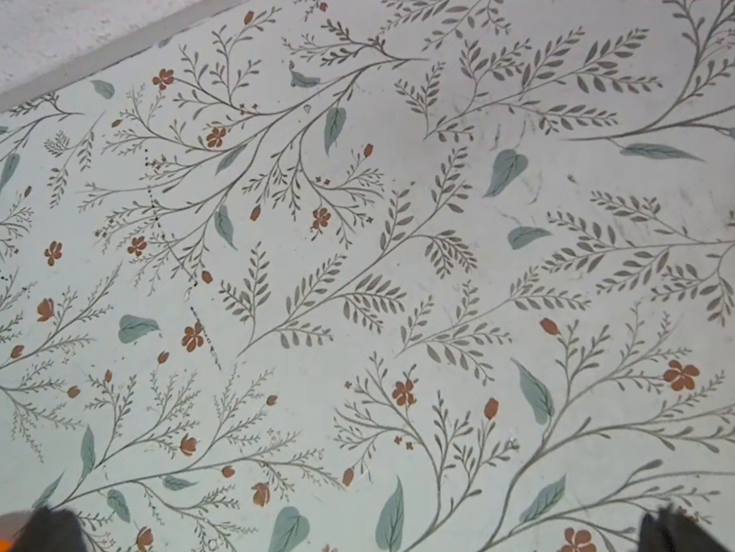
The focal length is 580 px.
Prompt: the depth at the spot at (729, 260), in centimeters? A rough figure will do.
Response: 29 centimeters, roughly.

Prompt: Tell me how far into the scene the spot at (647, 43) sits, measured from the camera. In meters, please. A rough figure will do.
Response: Approximately 0.32 meters.

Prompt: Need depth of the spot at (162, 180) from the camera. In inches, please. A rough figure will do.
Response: Looks like 16 inches.

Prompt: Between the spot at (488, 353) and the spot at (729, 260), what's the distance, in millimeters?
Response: 128 millimeters or so.

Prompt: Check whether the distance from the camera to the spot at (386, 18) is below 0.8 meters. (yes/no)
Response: Yes.

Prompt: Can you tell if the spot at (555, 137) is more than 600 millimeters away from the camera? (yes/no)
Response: No.

